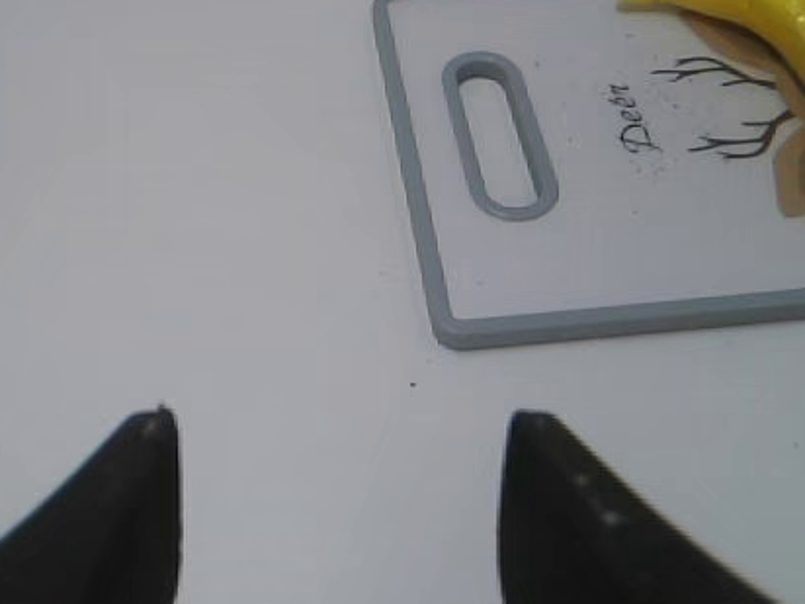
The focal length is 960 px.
TCP lateral offset to the white cutting board at x=661, y=237: 14.3cm right
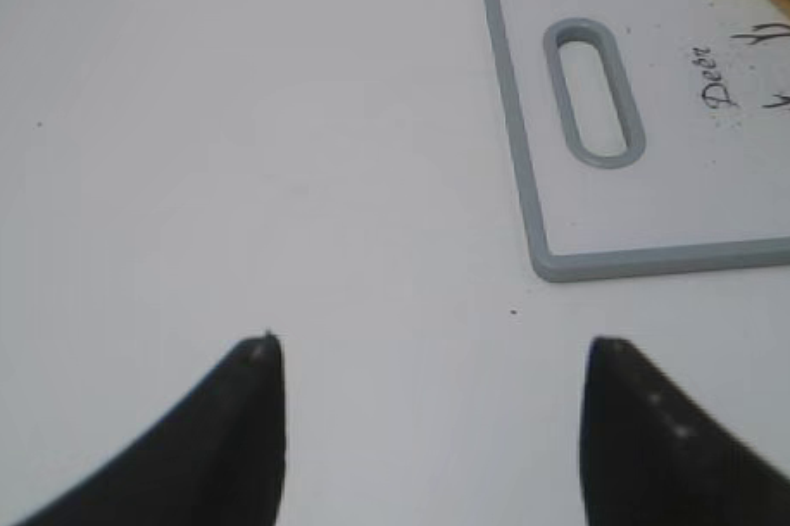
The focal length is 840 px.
TCP lateral offset to the white cutting board at x=740, y=183: 15.3cm right
